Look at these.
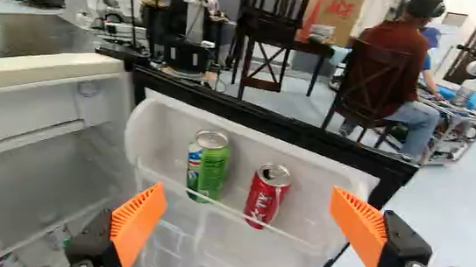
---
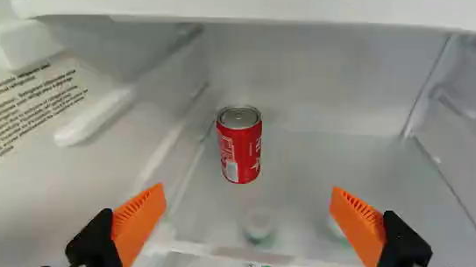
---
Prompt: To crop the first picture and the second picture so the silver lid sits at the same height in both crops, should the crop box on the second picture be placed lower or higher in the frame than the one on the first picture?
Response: higher

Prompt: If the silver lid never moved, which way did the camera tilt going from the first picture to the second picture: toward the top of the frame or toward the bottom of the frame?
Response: toward the bottom of the frame

